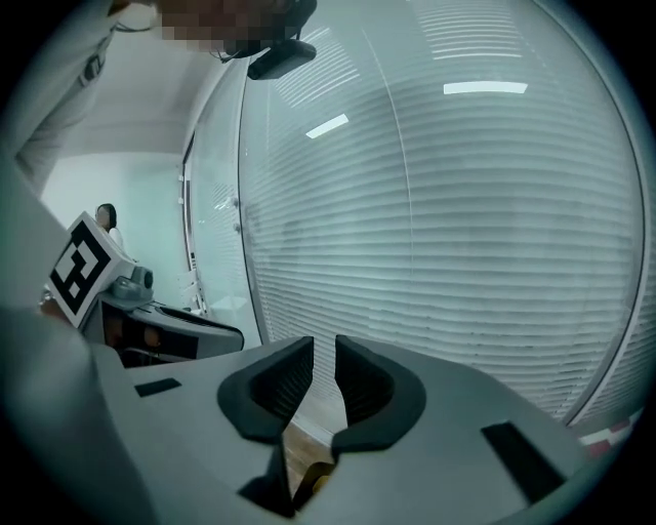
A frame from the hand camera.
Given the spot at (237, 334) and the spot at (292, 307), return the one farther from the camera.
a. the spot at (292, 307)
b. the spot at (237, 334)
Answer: a
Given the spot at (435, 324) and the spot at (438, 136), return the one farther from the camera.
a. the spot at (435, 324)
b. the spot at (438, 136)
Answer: a
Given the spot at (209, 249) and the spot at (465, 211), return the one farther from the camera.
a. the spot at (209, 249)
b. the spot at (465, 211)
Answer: a
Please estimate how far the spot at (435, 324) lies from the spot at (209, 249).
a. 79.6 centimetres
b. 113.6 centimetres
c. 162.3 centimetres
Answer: b
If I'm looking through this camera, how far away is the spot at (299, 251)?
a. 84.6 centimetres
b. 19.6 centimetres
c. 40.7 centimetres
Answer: c
